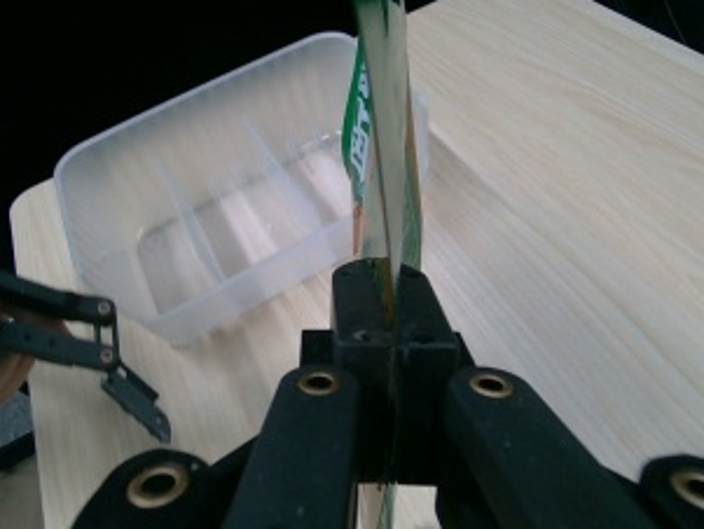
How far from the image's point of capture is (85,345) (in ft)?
0.745

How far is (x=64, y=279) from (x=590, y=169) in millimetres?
425

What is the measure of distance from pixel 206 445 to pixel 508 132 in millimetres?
335

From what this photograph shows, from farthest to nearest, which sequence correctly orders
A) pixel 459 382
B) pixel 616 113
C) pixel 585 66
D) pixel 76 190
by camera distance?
pixel 585 66, pixel 616 113, pixel 76 190, pixel 459 382

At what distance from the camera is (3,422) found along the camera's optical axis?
3.398ft

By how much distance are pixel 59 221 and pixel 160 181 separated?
0.126 metres

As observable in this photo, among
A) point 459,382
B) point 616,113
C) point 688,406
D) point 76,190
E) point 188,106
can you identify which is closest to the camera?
point 459,382

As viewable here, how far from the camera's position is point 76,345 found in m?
0.226

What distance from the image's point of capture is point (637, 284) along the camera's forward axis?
1.090 ft

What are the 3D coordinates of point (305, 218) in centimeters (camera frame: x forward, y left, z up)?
(40.6, 3.8, 3.6)

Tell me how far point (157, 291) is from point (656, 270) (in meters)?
0.348

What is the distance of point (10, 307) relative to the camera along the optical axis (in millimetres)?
221

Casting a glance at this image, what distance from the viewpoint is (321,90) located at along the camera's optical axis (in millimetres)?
423

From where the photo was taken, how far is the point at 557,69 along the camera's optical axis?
0.468 m

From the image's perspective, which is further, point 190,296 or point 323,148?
point 323,148

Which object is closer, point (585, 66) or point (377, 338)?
point (377, 338)

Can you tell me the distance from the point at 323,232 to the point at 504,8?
14.53 inches

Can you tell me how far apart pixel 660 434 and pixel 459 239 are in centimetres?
16.8

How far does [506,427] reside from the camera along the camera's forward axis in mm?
62

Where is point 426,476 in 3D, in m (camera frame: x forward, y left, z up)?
(0.080, -0.012, -0.033)

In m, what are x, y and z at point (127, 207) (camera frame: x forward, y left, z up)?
(0.395, 0.179, 0.046)

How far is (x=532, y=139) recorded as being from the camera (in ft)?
1.382
